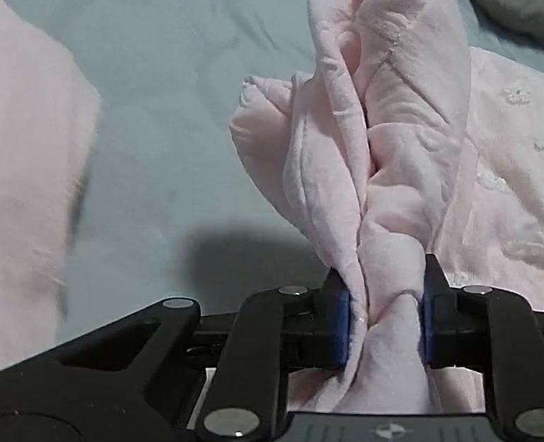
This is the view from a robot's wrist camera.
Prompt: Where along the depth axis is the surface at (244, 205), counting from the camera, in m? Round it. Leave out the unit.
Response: 0.34

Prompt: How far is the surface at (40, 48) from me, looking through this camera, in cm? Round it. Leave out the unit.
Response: 26

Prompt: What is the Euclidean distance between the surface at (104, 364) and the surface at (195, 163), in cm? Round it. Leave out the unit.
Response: 26

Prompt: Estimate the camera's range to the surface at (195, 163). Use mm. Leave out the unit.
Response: 343

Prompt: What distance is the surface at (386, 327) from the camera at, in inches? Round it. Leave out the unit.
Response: 5

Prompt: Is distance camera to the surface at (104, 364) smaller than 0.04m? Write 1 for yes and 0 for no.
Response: 0

